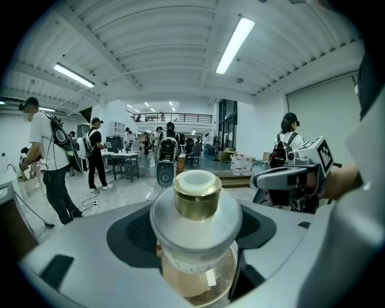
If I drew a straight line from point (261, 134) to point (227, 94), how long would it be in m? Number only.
1.71
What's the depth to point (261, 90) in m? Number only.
2.16
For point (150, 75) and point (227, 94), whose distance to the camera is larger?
point (227, 94)
